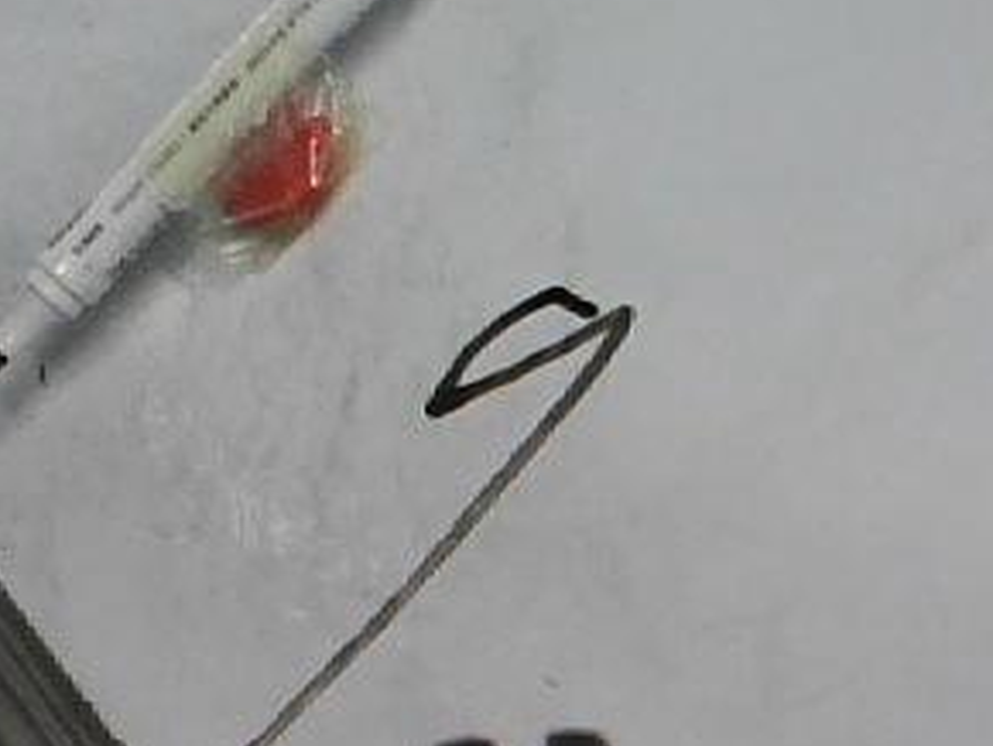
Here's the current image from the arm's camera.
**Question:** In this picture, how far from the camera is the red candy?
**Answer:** 366 mm.

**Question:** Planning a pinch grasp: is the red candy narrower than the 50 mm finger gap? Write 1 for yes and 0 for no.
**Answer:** 1

